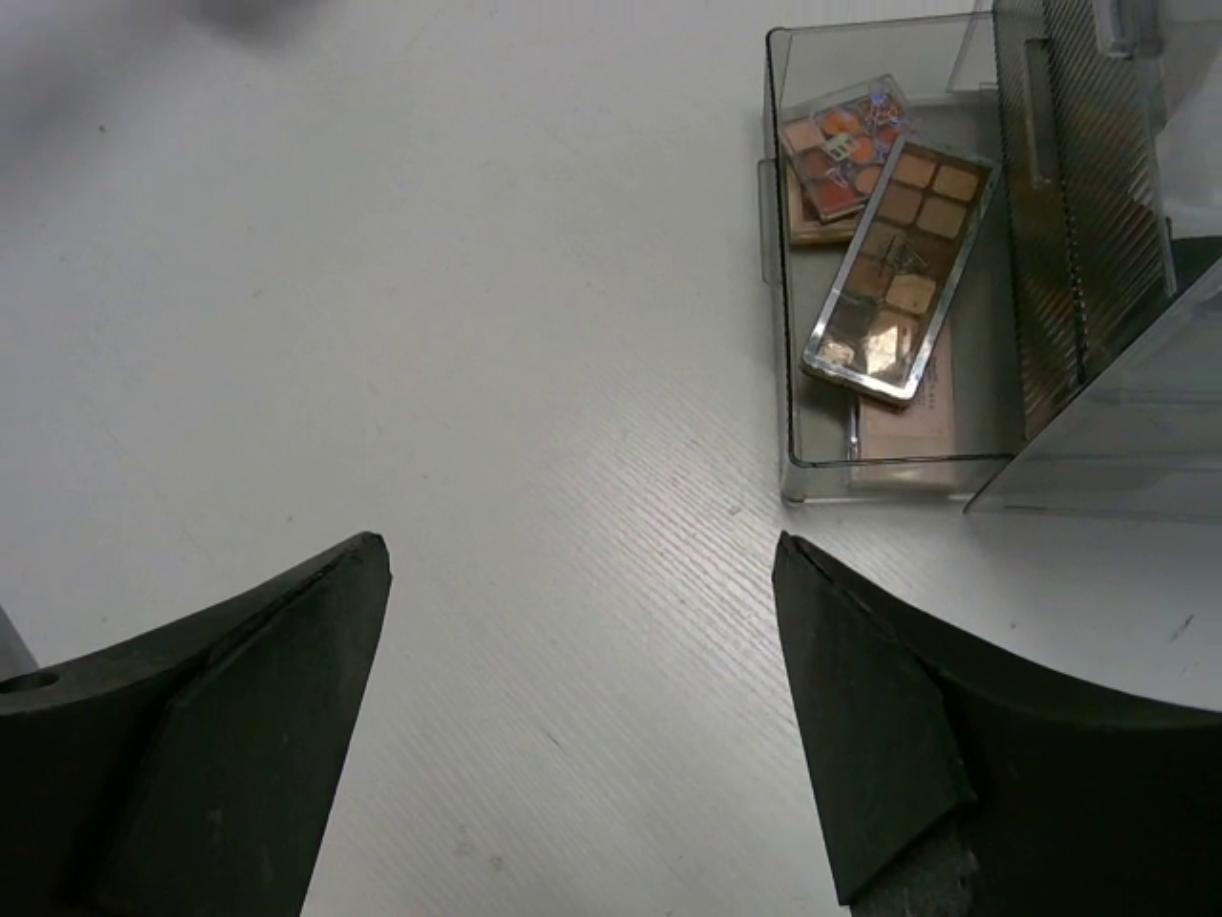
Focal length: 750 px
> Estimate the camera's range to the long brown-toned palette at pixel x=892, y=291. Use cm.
33.7 cm
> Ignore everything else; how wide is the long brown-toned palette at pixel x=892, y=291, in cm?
4.9 cm
